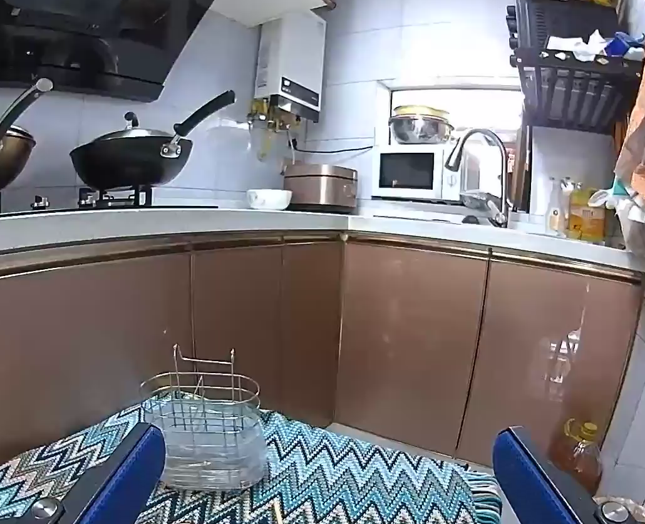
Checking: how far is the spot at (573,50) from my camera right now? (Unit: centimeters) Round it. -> Looks like 76 cm.
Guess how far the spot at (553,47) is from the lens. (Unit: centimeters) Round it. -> Roughly 83 cm from the viewpoint.
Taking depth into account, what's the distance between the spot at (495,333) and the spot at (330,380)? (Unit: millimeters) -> roughly 554 mm
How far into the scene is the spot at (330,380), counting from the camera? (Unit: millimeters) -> About 1231 mm from the camera.
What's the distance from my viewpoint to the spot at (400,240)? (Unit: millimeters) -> Approximately 1117 mm.
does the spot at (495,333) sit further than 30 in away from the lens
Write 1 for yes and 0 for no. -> 1
